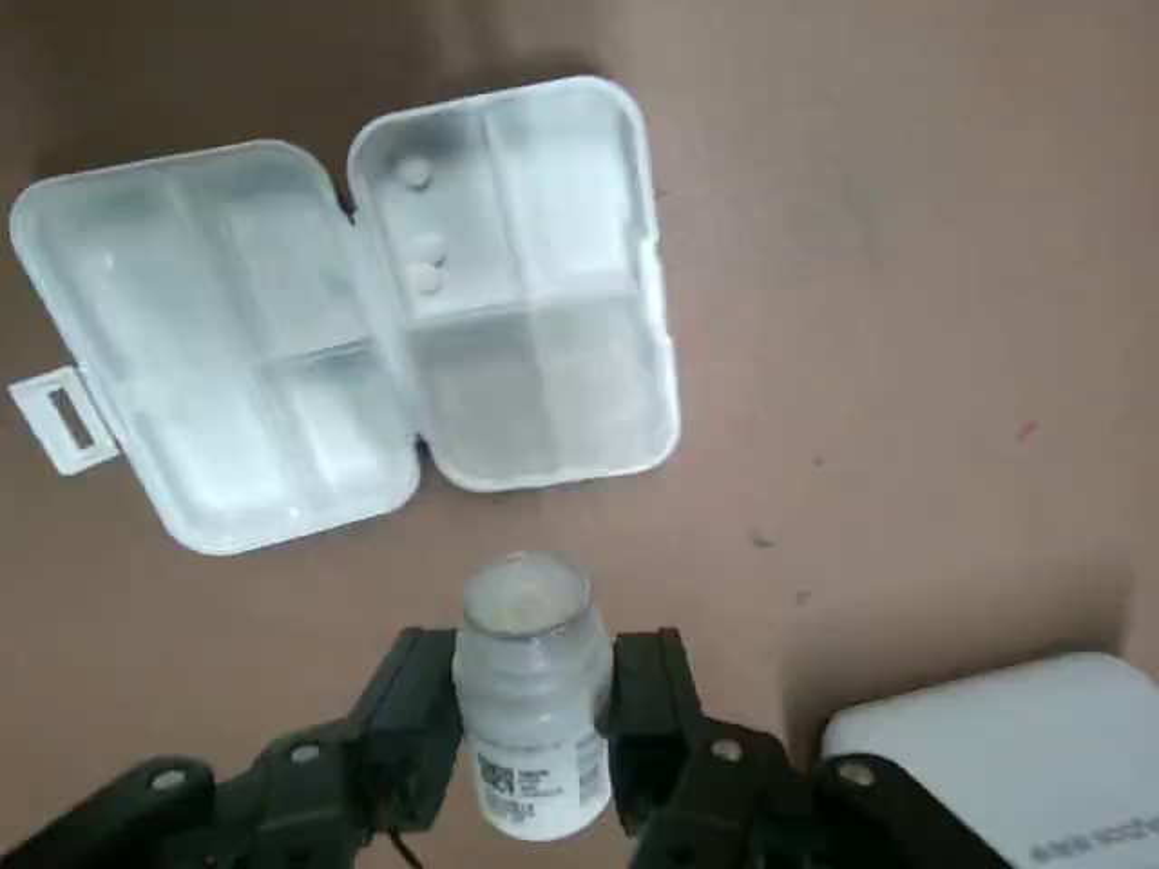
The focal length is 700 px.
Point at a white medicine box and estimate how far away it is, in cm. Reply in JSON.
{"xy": [272, 344], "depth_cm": 19.3}
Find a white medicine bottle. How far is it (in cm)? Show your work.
Pixel: (533, 647)
Edge pixels: (459, 697), (607, 697)
Apparent span = 607 - 459 = 148 px
Real span ~ 2.6 cm
Distance from the camera = focal length * real span / apparent span = 700 * 2.6 / 148 = 12.3 cm
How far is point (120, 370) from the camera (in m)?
0.184
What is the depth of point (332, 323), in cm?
19.2
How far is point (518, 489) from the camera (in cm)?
24.0
